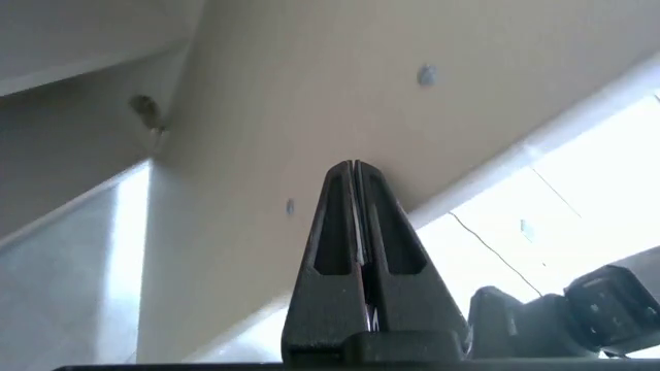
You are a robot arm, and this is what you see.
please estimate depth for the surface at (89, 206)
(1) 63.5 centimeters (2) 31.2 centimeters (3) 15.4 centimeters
1
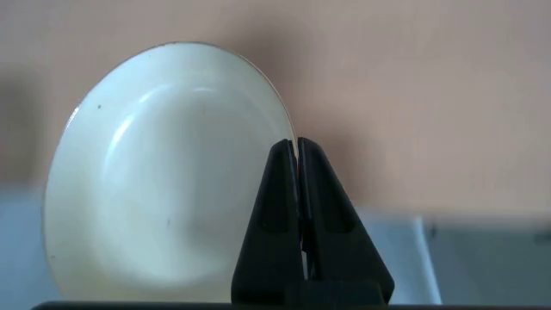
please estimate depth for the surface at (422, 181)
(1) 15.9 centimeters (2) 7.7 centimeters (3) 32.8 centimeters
1
